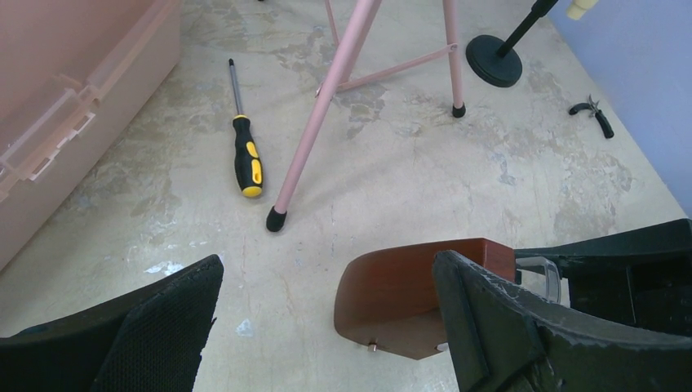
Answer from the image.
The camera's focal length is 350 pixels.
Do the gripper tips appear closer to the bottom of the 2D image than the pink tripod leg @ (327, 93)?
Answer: yes
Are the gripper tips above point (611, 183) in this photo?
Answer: no
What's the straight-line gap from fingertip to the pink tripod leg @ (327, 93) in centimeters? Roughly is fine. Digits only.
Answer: 21
